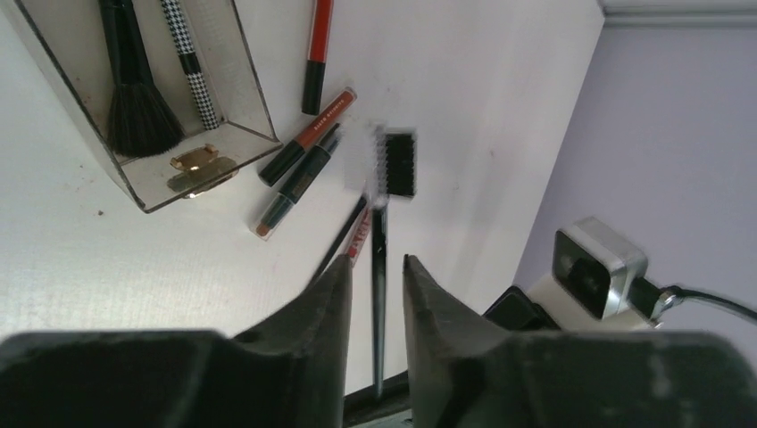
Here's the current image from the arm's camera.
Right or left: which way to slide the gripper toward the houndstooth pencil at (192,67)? left
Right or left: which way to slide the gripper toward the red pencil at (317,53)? left
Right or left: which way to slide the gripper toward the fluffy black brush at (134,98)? left
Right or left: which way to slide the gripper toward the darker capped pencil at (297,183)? left
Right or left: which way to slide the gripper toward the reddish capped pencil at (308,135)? left
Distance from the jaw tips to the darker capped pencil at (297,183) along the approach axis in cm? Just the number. 12.8
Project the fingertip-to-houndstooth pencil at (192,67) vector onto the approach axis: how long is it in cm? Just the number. 12.6
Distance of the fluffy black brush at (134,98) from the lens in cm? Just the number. 20.2
